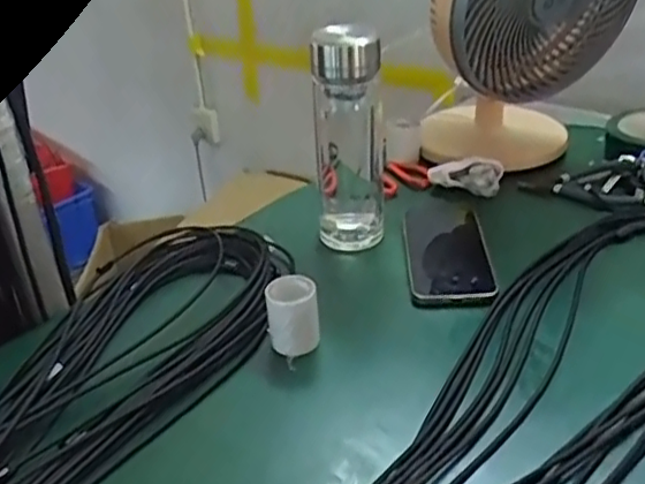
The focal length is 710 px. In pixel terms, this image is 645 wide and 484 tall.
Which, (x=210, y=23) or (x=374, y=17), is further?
(x=210, y=23)

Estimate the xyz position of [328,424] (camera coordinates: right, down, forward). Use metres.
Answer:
(0.004, 0.128, 0.500)

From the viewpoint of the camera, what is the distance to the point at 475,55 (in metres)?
0.737

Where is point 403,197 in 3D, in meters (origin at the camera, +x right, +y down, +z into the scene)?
(0.091, -0.050, 0.799)

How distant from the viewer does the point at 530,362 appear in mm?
548

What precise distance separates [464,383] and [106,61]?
1.701 meters

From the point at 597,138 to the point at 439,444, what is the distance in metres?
0.529

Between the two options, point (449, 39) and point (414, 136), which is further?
point (414, 136)

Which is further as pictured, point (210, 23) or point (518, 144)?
point (210, 23)

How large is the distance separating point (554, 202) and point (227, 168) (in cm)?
121.1

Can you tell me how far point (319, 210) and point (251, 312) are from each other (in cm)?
17.4

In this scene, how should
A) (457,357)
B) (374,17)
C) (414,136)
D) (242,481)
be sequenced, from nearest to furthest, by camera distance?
1. (242,481)
2. (457,357)
3. (414,136)
4. (374,17)

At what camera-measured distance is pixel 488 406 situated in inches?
19.95

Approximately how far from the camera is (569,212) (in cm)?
76.5

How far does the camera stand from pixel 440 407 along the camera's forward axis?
1.663ft

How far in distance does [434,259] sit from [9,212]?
0.367 metres

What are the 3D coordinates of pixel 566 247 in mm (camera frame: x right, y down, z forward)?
(225, 5, 657)

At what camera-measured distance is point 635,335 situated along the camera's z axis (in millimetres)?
691

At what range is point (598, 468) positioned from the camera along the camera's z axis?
0.444 m

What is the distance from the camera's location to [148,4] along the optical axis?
183.1 centimetres

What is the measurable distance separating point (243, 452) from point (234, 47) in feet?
4.503

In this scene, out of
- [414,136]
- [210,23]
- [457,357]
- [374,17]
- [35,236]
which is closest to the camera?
[457,357]

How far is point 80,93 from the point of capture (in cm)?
204.3
